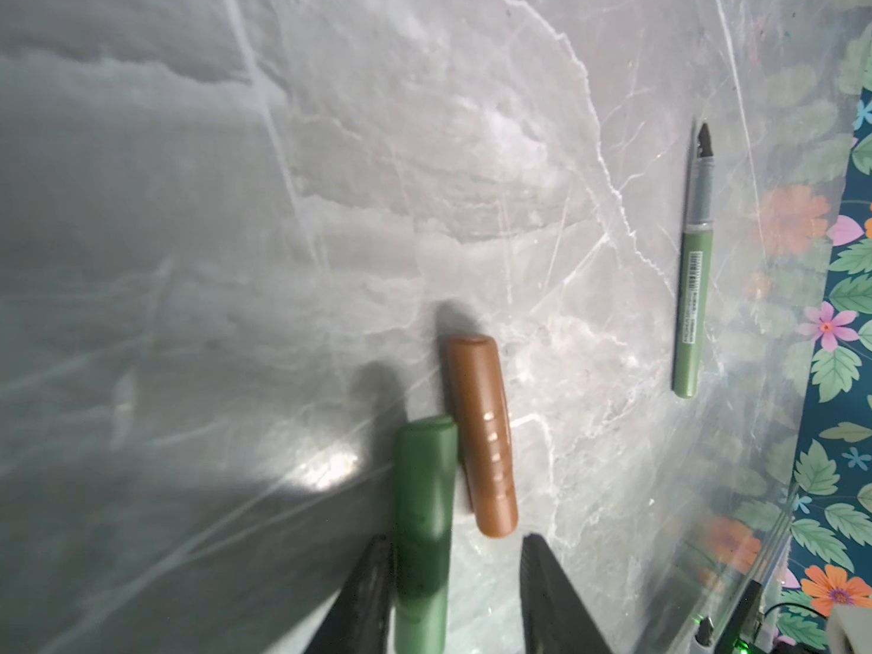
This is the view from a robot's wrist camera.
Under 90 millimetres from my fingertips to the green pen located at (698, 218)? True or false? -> False
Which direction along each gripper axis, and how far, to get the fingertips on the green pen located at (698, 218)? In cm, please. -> Right by 11.3 centimetres, then up by 5.0 centimetres, then forward by 12.4 centimetres
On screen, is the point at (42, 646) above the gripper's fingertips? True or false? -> False
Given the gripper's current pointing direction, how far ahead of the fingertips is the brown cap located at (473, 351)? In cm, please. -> 2.3 centimetres
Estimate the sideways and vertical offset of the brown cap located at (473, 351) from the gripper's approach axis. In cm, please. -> Right by 0.4 centimetres, then up by 4.1 centimetres
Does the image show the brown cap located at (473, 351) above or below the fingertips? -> Above
